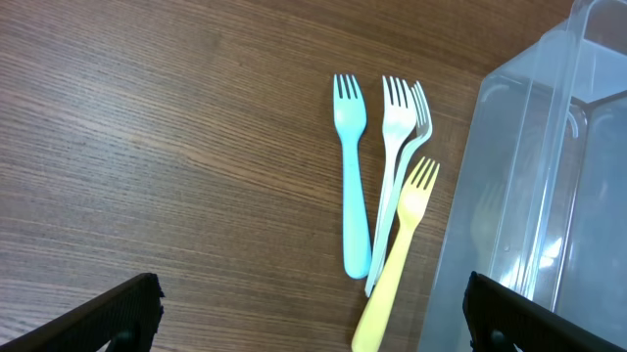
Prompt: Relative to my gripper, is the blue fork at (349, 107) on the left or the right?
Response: right

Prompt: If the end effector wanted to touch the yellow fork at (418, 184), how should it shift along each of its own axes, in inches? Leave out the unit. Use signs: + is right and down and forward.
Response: (3.3, 1.8, 6.2)

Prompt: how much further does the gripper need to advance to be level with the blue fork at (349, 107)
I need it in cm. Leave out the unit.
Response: 17.1

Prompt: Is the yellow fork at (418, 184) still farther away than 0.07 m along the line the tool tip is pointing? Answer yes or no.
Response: Yes

